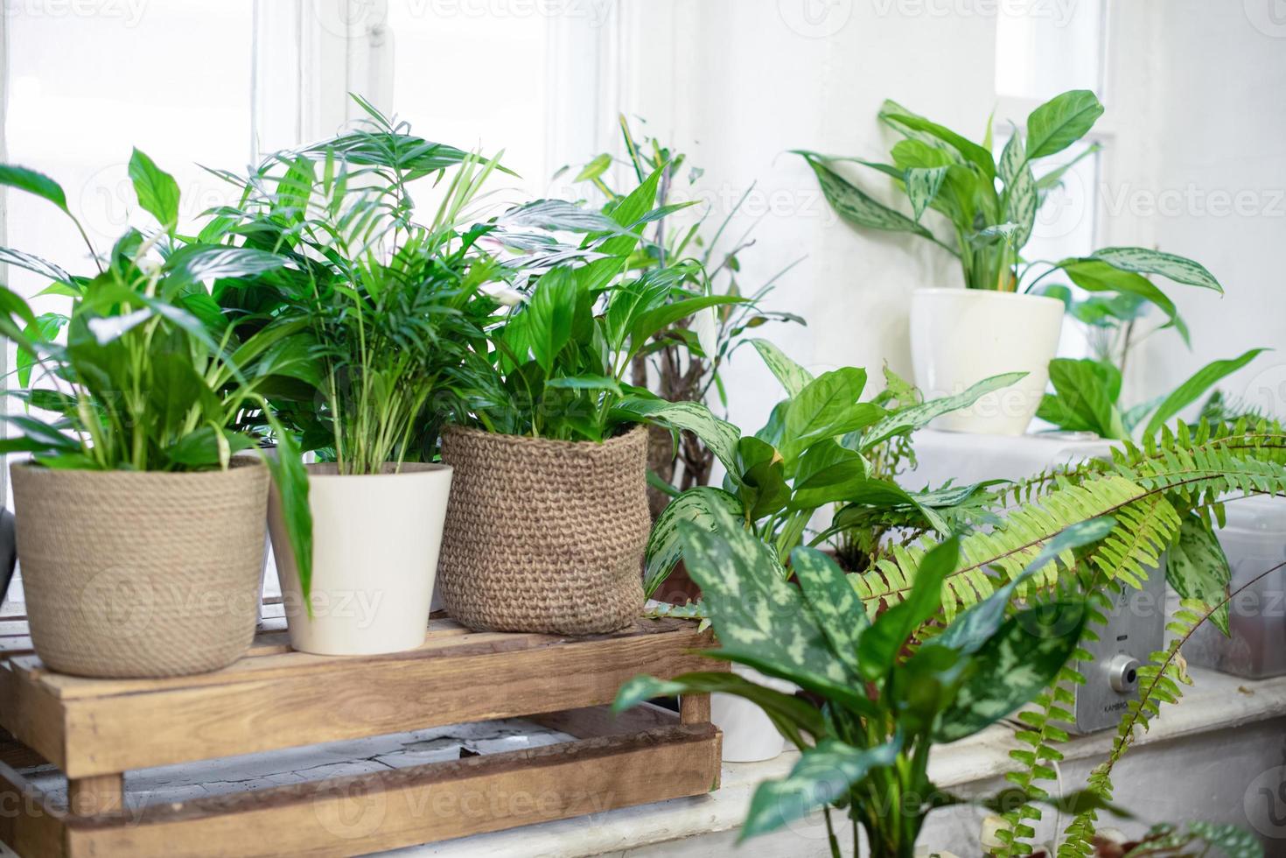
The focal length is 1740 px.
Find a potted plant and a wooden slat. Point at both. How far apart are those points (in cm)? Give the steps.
Potted plant: at (366, 368), depth ≈ 129.3 cm
Wooden slat: at (339, 696), depth ≈ 125.9 cm
Gap in the image plane ≈ 23.9 cm
Depth gap = 129.3 − 125.9 = 3.4 cm
Distance = √(gap in the image plane² + depth gap²) = √(23.9² + 3.4²) = 24.1 cm
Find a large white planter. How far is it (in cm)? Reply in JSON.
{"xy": [366, 559], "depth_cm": 128.0}
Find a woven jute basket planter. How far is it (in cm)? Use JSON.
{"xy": [140, 567], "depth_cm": 118.0}
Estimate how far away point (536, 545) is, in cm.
135.6
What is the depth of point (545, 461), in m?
1.349
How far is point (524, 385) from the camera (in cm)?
138.9
